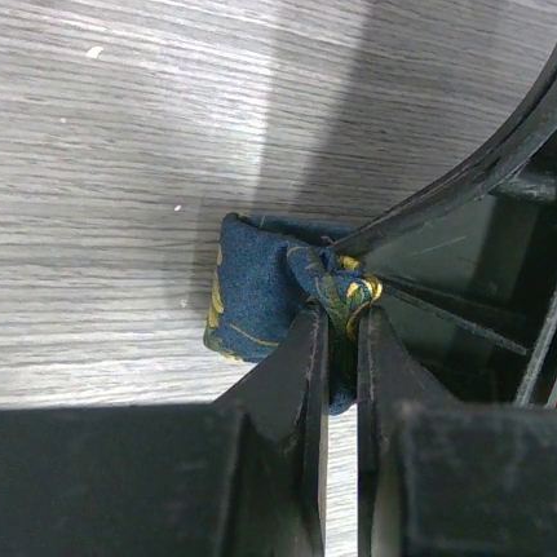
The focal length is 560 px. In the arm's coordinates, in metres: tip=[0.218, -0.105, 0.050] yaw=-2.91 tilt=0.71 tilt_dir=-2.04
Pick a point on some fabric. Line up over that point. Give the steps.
Fabric: pixel (279, 272)
Going straight down, the gripper lands at: (283, 268)
Offset right in the image ≈ -0.015 m
Offset up in the image ≈ 0.014 m
Image right, in the arm's axes = (cos(yaw), sin(yaw)) = (cos(-2.91), sin(-2.91)) = (-0.973, -0.230)
Image up, in the arm's axes = (-sin(yaw), cos(yaw)) = (0.230, -0.973)
Move = offset right * image right + offset up * image up = -0.015 * (-0.973, -0.230) + 0.014 * (0.230, -0.973) = (0.018, -0.010) m
Target = tip + move = (0.218, -0.105) + (0.018, -0.010) = (0.236, -0.115) m
Distance to move = sqrt(0.018^2 + (-0.010)^2) = 0.021 m
Lined up before moving (within 0.02 m)? 0.021 >= 0.02, so no
